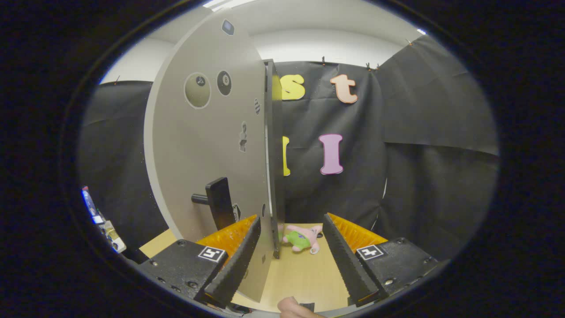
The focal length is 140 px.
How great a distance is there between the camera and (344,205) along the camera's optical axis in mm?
1006

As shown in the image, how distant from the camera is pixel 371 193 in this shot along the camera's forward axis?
0.932 metres

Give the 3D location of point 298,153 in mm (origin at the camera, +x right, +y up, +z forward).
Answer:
(85, 68, 1007)

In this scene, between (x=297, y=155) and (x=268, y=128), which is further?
(x=297, y=155)

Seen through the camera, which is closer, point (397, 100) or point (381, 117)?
point (397, 100)

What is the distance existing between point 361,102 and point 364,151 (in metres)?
0.403

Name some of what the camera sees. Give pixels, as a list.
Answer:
- wooden table [304,278]
- shoe cabinet door [203,145]
- black handle [218,203]

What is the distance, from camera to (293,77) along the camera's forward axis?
2.911 feet

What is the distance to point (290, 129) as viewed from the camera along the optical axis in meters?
0.987

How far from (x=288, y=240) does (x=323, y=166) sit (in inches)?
24.16

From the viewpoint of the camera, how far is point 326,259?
0.531m

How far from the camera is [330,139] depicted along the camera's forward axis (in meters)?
0.937

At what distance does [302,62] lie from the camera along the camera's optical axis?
84.7 centimetres

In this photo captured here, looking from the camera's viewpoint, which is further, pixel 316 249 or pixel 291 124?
pixel 291 124

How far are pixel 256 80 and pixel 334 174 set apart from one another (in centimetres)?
85.9

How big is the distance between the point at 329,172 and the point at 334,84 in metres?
0.743

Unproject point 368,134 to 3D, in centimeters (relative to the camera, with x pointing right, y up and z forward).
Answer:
(58.0, 21.8, 86.7)

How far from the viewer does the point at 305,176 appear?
40.31 inches
